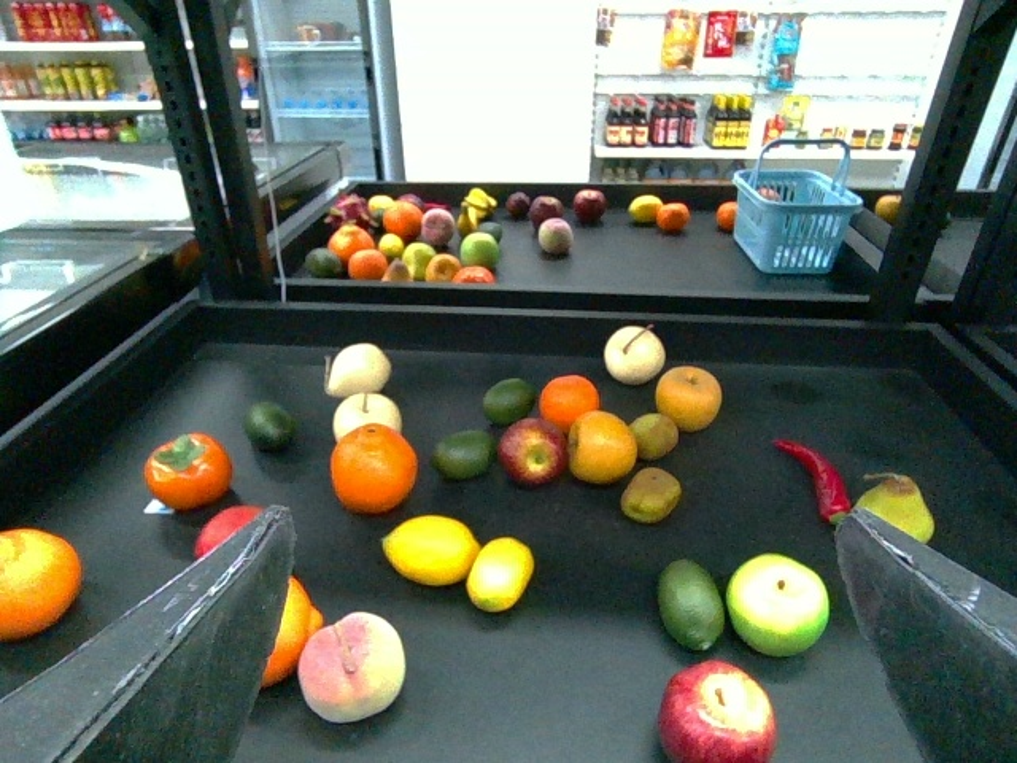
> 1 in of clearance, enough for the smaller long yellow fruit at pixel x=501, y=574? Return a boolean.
False
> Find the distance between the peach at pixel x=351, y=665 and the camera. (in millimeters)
493 mm
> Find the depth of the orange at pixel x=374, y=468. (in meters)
0.688 m
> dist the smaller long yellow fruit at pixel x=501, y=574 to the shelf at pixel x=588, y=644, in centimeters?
10.1 cm
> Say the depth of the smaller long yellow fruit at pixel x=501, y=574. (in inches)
23.3 in
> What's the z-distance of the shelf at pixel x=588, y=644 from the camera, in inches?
22.6 in
